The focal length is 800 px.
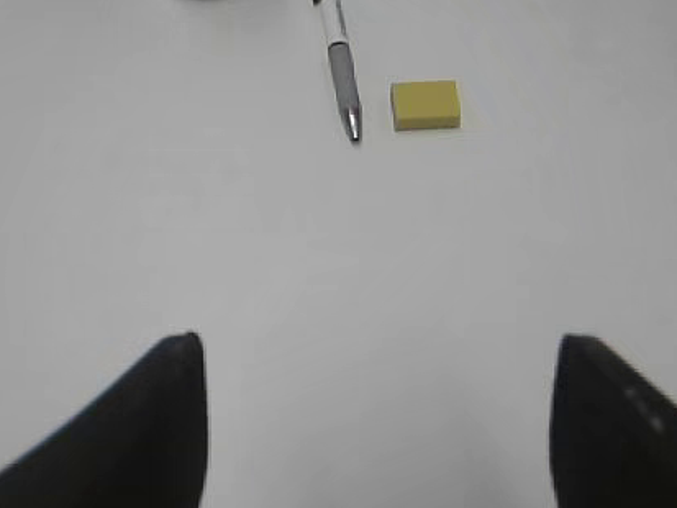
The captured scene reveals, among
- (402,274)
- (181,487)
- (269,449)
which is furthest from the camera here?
(402,274)

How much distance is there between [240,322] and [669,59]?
9.99 inches

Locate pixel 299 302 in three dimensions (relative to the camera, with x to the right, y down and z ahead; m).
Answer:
(-0.017, 0.020, 0.348)

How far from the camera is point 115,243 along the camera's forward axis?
1.178 feet

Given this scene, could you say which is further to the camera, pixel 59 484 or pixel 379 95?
pixel 379 95

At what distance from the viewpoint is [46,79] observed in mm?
395

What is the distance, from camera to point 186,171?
375 millimetres

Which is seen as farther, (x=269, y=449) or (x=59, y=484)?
(x=269, y=449)

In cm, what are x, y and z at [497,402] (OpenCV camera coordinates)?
(6.4, 6.0, 33.2)

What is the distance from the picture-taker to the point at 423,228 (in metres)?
0.363

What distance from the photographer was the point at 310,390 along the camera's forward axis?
33.3cm

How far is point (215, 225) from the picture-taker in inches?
14.30

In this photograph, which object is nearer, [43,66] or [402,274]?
[402,274]

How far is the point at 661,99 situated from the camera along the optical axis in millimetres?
394

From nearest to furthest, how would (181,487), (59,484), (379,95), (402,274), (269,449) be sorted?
(59,484), (181,487), (269,449), (402,274), (379,95)

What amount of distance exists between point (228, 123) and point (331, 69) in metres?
0.058

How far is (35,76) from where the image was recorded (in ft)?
1.298

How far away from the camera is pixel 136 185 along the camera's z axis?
0.371 m

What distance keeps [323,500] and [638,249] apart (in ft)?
0.572

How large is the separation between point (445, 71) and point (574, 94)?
0.065 m

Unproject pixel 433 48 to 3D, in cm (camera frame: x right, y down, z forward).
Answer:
(4.9, -10.6, 40.5)

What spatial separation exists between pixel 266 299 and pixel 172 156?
0.279 ft
